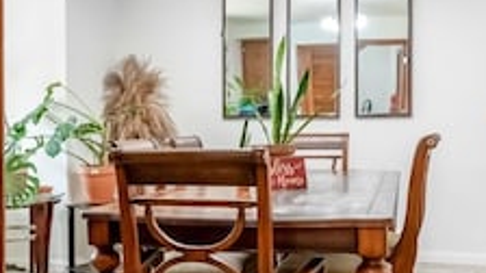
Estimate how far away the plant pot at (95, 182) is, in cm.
423.4
